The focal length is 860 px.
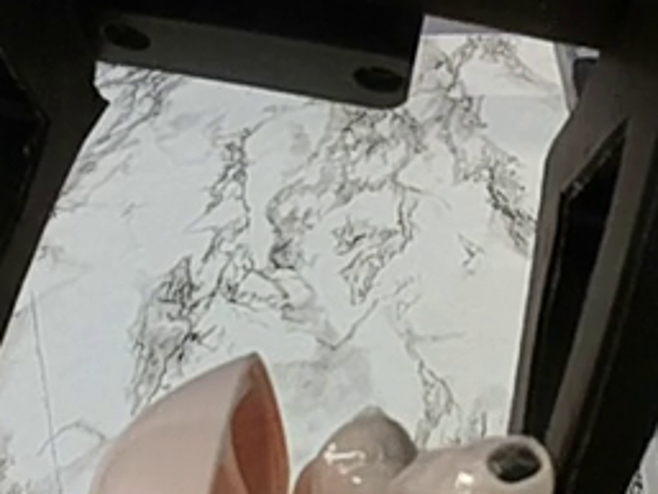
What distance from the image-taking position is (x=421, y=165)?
50.5cm

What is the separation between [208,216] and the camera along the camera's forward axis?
482 millimetres

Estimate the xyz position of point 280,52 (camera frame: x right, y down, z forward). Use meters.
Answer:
(-0.007, -0.028, 0.123)

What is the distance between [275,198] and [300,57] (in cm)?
36.8

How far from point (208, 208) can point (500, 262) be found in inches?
6.71

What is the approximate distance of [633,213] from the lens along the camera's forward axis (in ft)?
0.251

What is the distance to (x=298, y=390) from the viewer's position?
362 millimetres

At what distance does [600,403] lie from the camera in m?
0.078

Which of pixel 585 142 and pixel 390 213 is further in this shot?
pixel 390 213

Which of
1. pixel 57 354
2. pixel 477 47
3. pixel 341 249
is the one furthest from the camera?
pixel 477 47

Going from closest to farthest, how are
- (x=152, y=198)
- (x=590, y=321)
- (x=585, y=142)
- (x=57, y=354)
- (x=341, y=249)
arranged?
1. (x=590, y=321)
2. (x=585, y=142)
3. (x=57, y=354)
4. (x=341, y=249)
5. (x=152, y=198)

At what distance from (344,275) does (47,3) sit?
1.061ft

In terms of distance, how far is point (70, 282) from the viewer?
445mm

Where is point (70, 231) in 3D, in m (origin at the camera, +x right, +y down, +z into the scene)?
(-0.150, -0.009, 0.486)

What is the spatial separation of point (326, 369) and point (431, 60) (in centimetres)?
33.0

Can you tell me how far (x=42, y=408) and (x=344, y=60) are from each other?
29.4 cm

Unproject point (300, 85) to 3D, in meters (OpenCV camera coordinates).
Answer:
(-0.004, -0.025, 0.132)

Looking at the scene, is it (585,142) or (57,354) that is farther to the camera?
(57,354)

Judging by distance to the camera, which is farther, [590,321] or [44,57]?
[44,57]

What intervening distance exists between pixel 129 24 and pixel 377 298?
0.967 feet

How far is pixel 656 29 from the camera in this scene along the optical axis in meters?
0.083

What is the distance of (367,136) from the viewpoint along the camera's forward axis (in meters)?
0.541

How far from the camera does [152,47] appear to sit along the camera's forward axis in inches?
5.10
